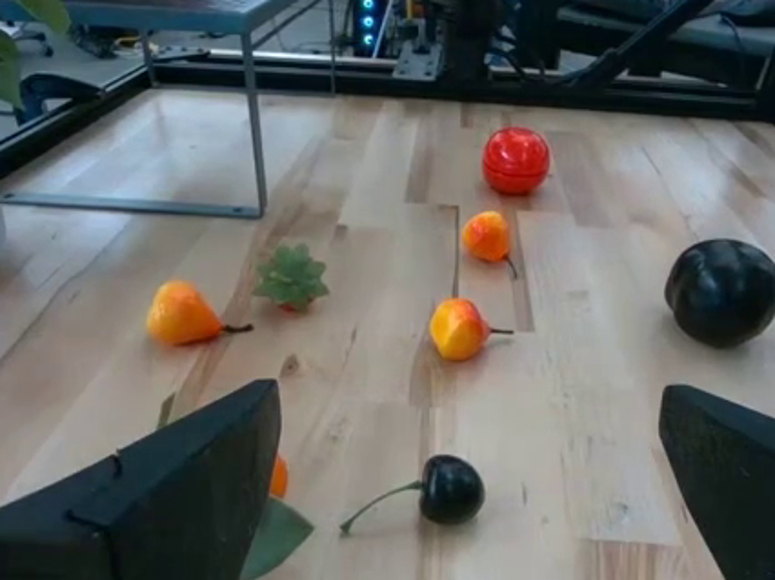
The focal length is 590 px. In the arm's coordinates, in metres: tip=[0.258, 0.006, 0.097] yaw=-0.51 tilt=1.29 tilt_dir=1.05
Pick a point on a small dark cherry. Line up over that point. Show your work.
Small dark cherry: pixel (453, 490)
Spot straight below the gripper: below the image
Error right in the image ≈ 0.006 m
Error up in the image ≈ 0.056 m
Image right, in the arm's axes = (cos(yaw), sin(yaw)) = (cos(-0.51), sin(-0.51)) = (0.873, -0.488)
Image up, in the arm's axes = (-sin(yaw), cos(yaw)) = (0.488, 0.873)
Move = error right · image right + error up · image up = 0.006 · (0.873, -0.488) + 0.056 · (0.488, 0.873) = (0.033, 0.046) m
New position = tip + move = (0.258, 0.006) + (0.033, 0.046) = (0.291, 0.052) m
Length of the move = √(0.033² + 0.046²) = 0.057 m
Already lined up (within 0.02 m)? 0.057 ≥ 0.02, so no
